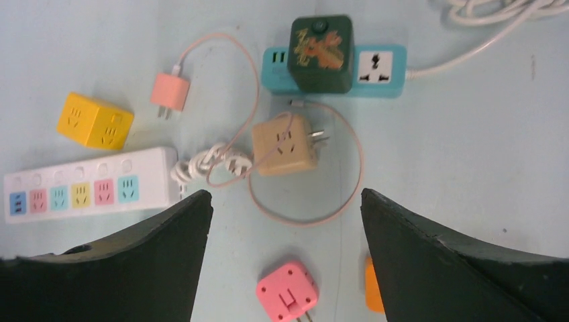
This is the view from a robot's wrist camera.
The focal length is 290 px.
The beige charger at column 284, row 151 within 6 centimetres of the fingers' ends? (Y/N) N
does the gripper's pointing line pass within 5 centimetres of the teal strip at column 392, row 67
(Y/N) N
Do you know how far the fingertips are from the dark green plug at column 320, row 54? Roughly is fine. Don't use digits. sixteen centimetres
Robot, how far forward along the approach axis is the teal strip at column 392, row 67 from your fingertips? Roughly is fine. Don't use digits. eighteen centimetres
